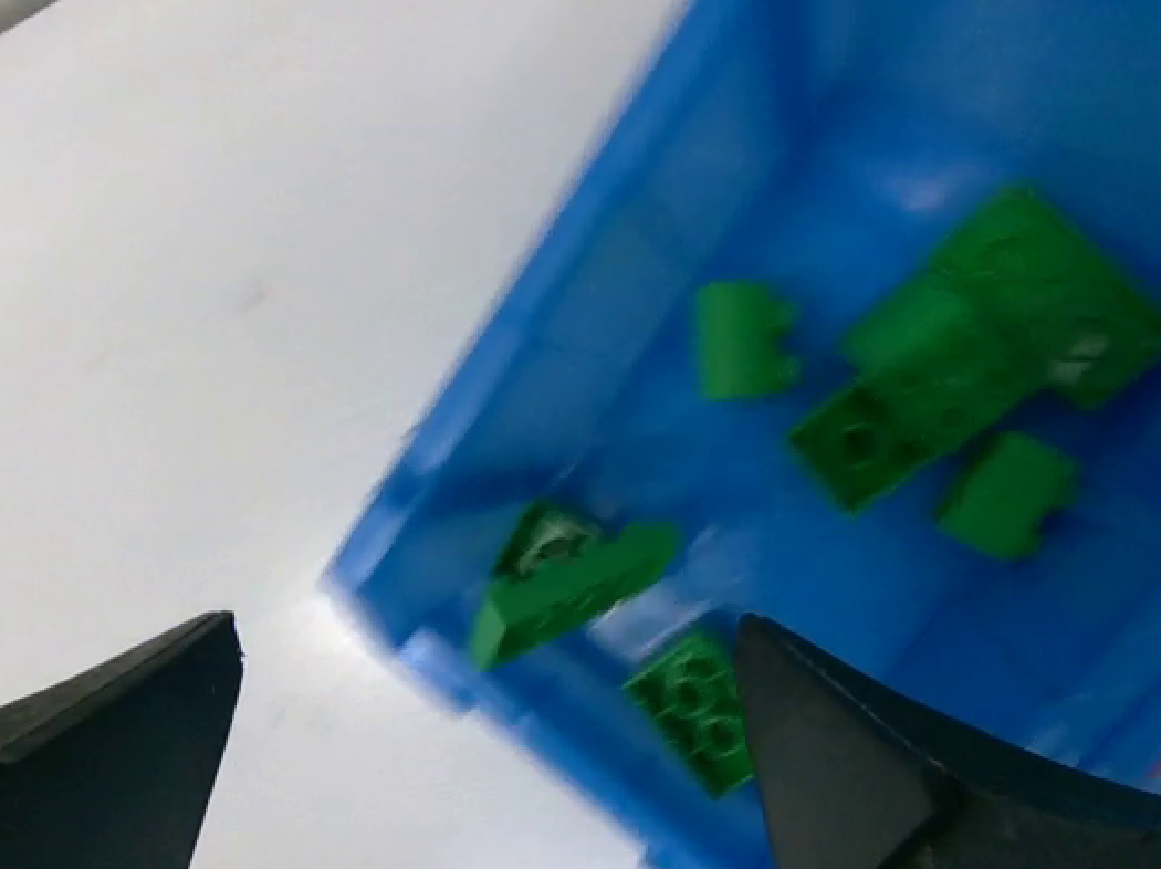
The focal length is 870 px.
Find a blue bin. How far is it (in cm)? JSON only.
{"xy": [803, 142], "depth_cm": 26.8}
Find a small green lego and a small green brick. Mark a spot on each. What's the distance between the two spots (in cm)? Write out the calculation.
Small green lego: pixel (741, 319), depth ≈ 25.1 cm
Small green brick: pixel (1031, 270), depth ≈ 24.2 cm
Gap in the image plane ≈ 8.1 cm
Depth gap = 25.1 - 24.2 = 0.9 cm
Distance = √(gap in the image plane² + depth gap²) = √(8.1² + 0.9²) = 8.1 cm
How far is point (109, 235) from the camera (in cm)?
36.0
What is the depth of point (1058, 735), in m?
0.169
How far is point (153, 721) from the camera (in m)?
0.115
